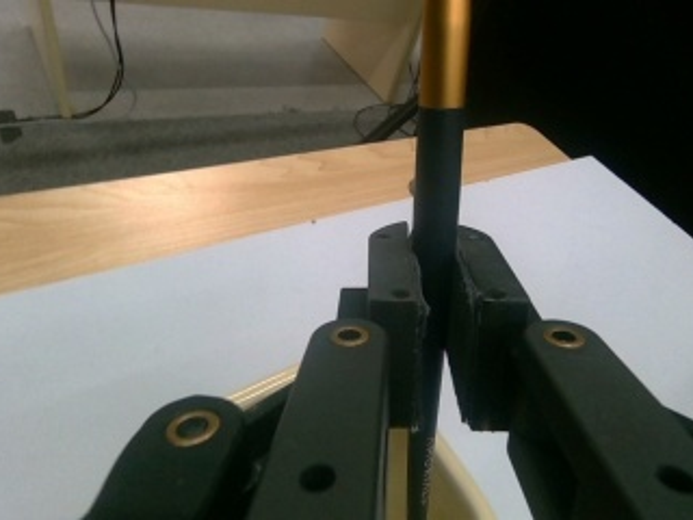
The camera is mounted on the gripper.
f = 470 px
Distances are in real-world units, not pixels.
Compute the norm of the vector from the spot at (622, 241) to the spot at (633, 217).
Estimated: 5.7 cm.

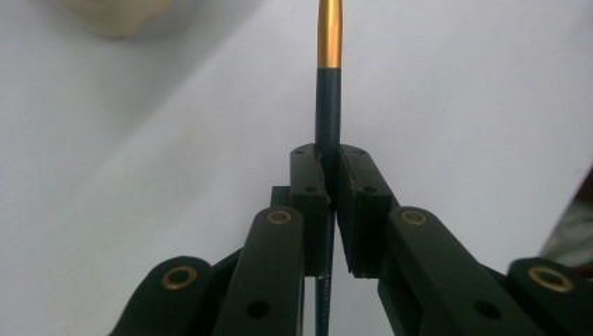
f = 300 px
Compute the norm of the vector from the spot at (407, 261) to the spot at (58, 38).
Estimated: 16.9 cm.

